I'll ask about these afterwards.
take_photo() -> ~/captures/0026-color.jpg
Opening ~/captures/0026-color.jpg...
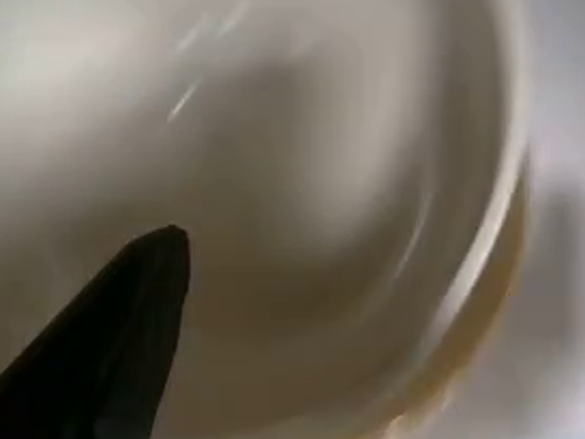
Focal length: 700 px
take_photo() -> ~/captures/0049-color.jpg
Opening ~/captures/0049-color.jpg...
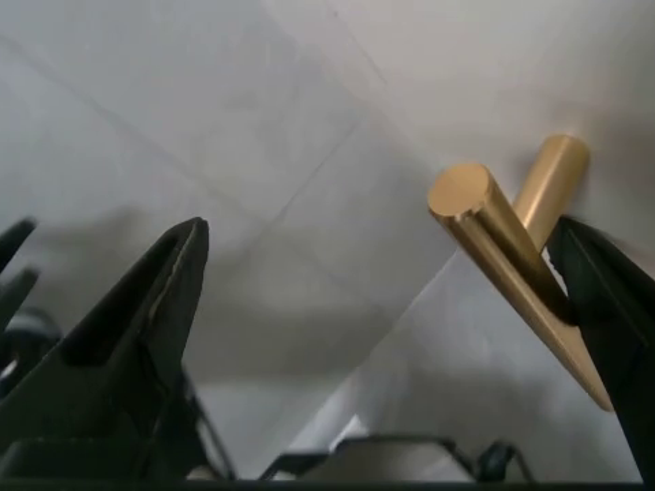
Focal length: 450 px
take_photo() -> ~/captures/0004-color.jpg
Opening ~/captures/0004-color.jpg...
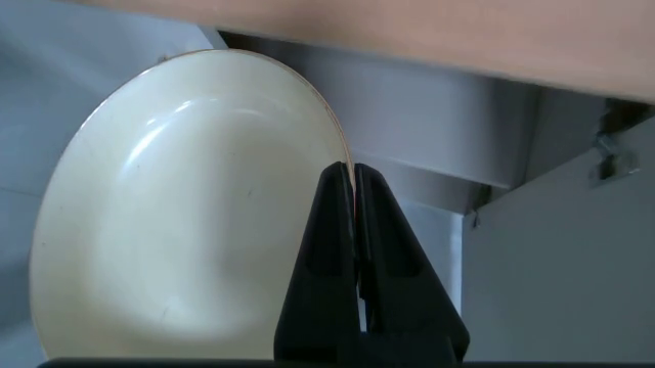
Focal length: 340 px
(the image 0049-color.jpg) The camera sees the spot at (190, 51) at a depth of forty-eight centimetres.
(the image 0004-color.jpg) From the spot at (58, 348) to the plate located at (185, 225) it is seven centimetres.
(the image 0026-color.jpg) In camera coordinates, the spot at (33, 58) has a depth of seventeen centimetres.
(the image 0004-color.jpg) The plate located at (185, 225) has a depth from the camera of sixteen centimetres.
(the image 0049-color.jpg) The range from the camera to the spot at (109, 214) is fifty-five centimetres.
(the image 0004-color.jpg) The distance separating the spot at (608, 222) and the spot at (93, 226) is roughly thirty-six centimetres.
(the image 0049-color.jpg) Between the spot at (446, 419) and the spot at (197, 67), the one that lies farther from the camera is the spot at (446, 419).
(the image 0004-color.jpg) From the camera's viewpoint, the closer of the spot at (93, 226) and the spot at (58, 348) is the spot at (58, 348).
